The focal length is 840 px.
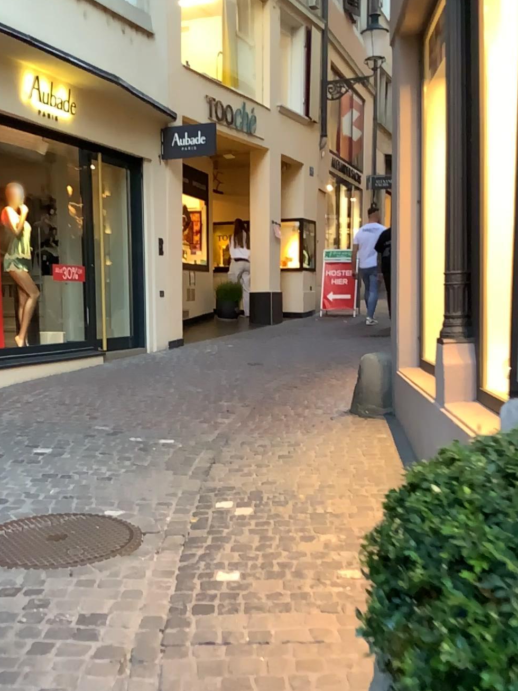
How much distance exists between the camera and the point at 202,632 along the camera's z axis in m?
2.74

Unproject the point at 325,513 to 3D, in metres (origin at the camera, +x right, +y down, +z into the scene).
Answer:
(0.31, 0.79, 3.96)

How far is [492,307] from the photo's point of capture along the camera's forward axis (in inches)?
148

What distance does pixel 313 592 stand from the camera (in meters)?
3.04

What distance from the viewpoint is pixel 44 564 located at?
3.32 m

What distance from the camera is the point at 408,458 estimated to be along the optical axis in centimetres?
492

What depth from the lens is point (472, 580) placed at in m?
0.89

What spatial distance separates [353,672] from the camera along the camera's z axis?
2451mm

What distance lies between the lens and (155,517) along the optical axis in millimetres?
3949

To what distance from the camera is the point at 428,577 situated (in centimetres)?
95
